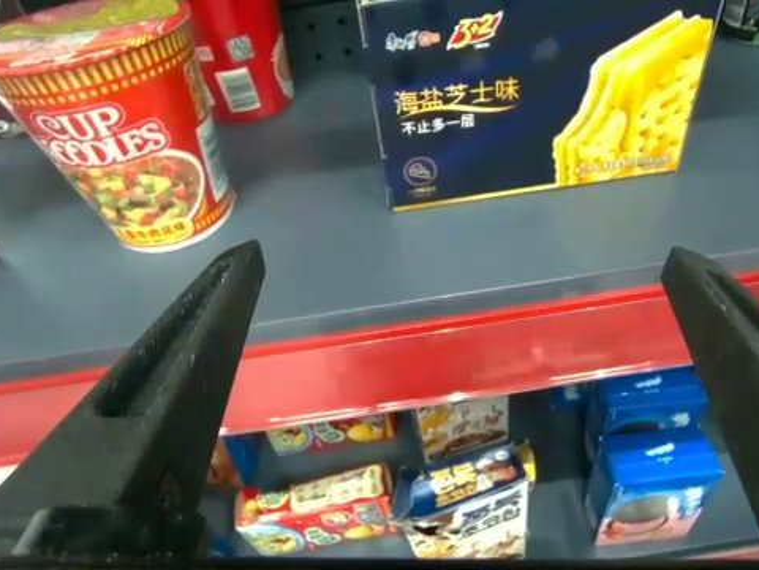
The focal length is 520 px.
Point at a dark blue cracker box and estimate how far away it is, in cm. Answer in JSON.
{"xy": [539, 103], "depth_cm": 25.2}
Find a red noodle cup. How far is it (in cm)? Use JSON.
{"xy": [116, 129], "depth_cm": 22.4}
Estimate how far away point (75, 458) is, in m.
0.07
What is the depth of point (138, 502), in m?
0.07
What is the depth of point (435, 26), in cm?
22.2
